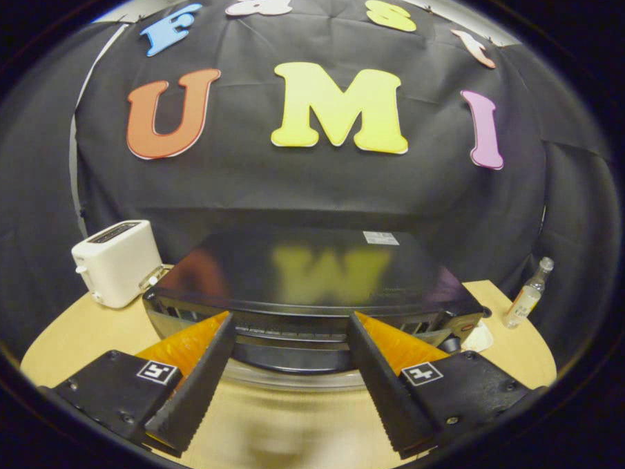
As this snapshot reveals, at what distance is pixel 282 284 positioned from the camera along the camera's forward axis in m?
0.214

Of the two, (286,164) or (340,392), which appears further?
(286,164)

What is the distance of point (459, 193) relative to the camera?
0.543 meters

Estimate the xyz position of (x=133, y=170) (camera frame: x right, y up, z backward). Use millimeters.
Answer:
(-512, 212, -459)

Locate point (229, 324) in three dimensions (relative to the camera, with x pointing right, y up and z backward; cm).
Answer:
(-5.5, -7.0, -13.2)

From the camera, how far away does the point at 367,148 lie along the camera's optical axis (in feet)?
1.668

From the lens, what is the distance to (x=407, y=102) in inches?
18.51

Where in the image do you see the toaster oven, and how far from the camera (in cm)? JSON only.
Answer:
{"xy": [311, 284], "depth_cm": 21.8}

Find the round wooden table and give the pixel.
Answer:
(68, 332)

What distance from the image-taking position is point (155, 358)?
69mm

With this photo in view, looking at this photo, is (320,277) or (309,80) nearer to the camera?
(320,277)

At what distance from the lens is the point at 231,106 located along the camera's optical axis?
0.447m

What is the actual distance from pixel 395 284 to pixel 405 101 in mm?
569

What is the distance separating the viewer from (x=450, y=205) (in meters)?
0.556

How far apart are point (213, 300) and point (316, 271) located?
11.5 centimetres

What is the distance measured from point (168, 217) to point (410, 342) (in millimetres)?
623

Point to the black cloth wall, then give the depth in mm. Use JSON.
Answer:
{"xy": [234, 180], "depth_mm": 509}

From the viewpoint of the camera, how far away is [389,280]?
229 millimetres

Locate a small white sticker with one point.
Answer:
(380, 237)

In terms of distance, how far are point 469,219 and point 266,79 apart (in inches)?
29.45

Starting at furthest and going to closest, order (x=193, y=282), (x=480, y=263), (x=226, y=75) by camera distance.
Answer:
(x=480, y=263)
(x=226, y=75)
(x=193, y=282)

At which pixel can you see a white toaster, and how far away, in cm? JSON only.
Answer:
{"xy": [117, 262], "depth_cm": 31.2}

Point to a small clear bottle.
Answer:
(527, 294)
